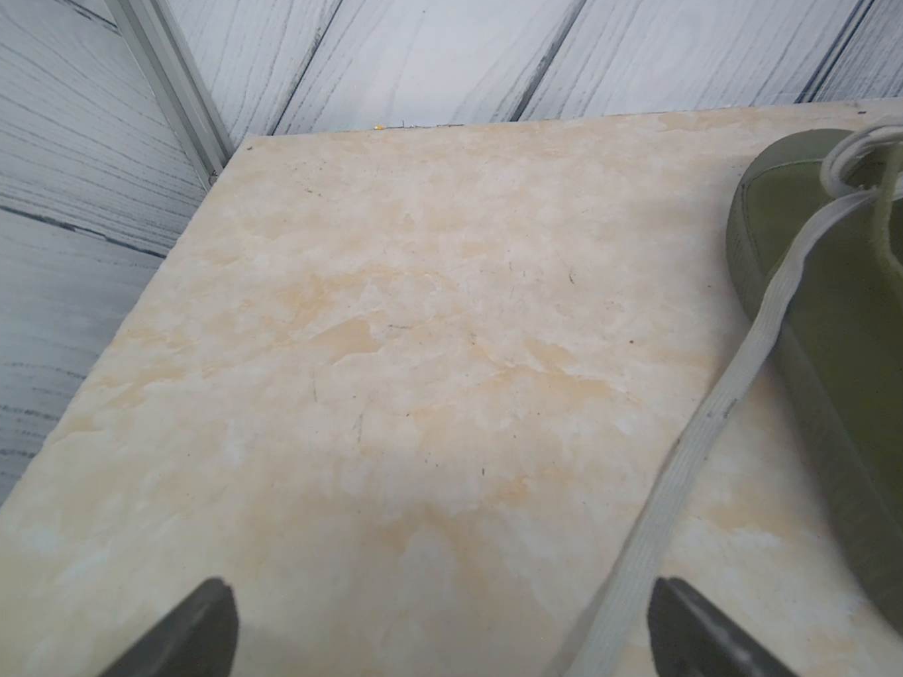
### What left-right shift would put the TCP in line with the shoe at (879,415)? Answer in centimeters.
right: 15.6 centimeters

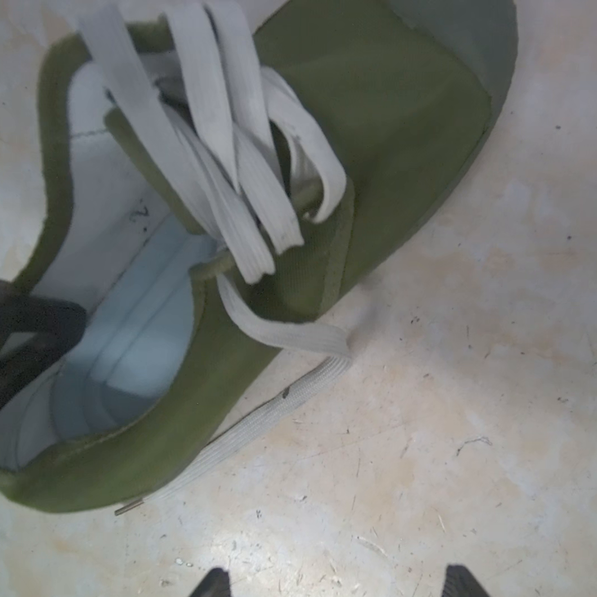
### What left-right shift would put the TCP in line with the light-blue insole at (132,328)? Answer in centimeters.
left: 8.6 centimeters

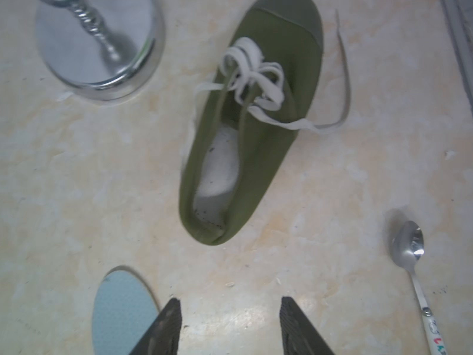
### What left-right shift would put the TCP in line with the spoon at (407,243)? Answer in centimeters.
right: 18.6 centimeters

